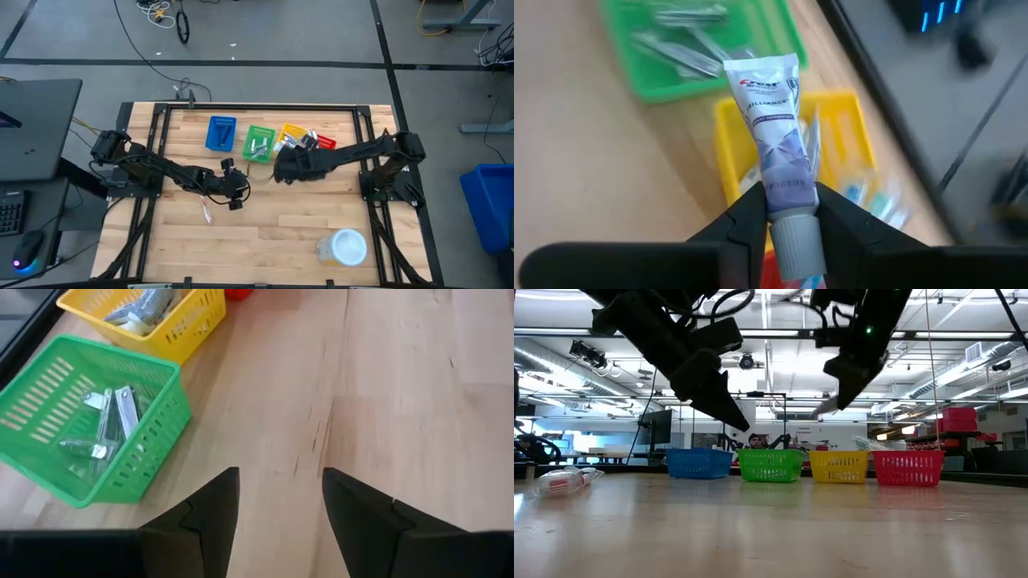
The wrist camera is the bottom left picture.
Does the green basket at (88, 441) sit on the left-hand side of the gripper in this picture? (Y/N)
Y
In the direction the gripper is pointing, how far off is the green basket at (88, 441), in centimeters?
Looks like 10.5 centimeters.
